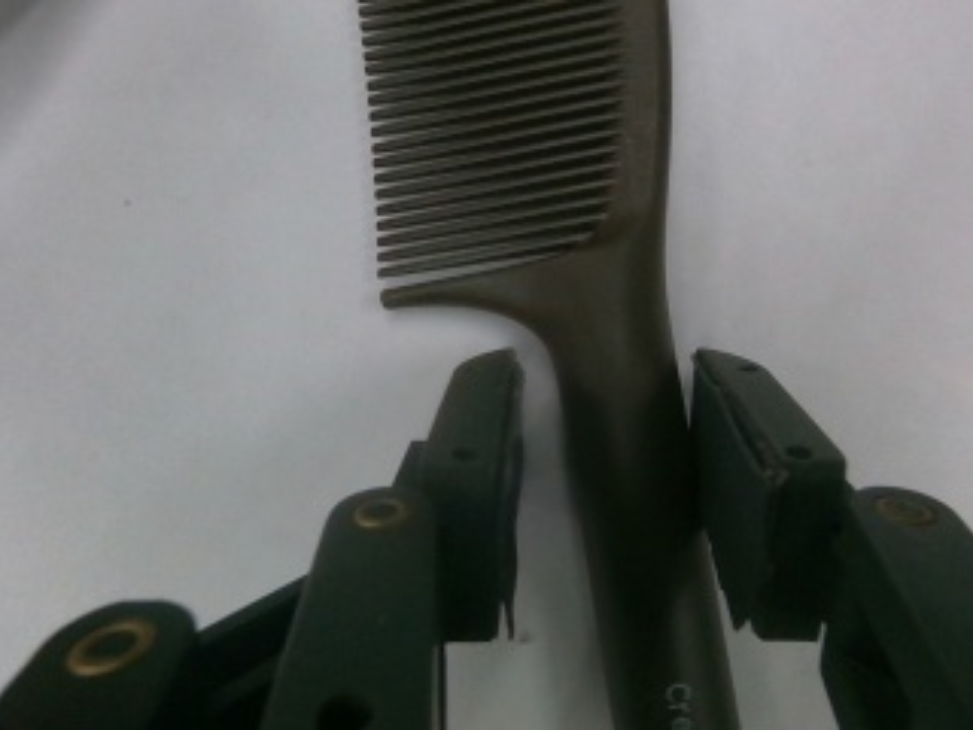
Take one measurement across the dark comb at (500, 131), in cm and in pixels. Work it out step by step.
Physical span ≈ 4.1 cm
Edge pixels: (375, 138), (617, 126)
Span in the image = √((617 - 375)² + (138 - 126)²) = 242 px
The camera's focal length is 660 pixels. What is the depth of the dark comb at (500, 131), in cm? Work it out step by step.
Depth = focal length · physical span / span in the image = 660 · 4.1 / 242 = 11.2 cm
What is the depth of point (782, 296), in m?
0.12
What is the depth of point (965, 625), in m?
0.05
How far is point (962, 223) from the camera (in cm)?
12.0
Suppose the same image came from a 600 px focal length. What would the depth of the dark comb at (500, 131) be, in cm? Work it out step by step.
Depth = focal length · physical span / span in the image = 600 · 4.1 / 242 = 10.2 cm
